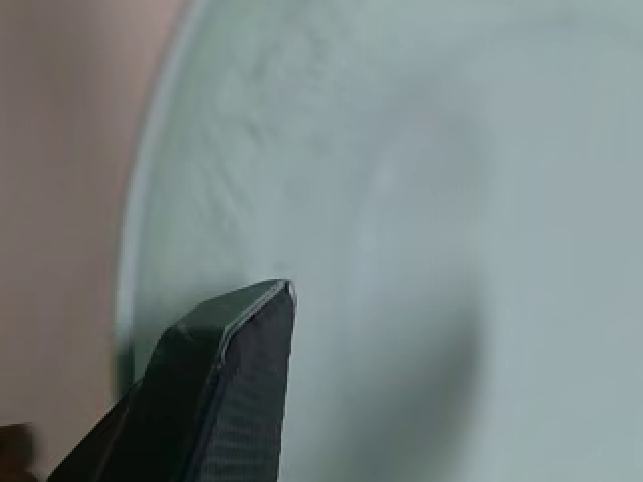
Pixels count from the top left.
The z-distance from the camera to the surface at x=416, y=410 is one hundred twenty-seven millimetres.
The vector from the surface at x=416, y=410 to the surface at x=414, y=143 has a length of forty-five millimetres.
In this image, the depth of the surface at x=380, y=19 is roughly one hundred thirty-two millimetres.
